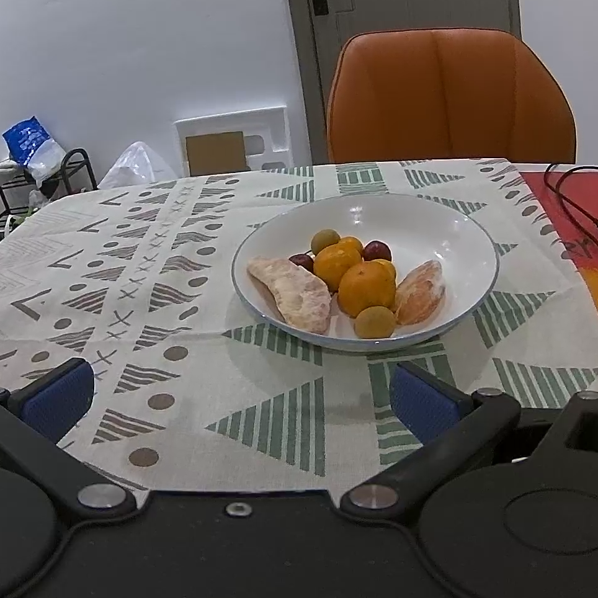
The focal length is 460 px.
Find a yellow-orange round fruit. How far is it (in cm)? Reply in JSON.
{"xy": [365, 286], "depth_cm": 31.3}
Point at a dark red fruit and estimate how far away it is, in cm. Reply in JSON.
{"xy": [375, 249], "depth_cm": 37.0}
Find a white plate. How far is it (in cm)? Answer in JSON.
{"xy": [420, 230], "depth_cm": 39.0}
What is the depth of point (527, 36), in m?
1.334
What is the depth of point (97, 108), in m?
1.914
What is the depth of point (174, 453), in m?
0.260
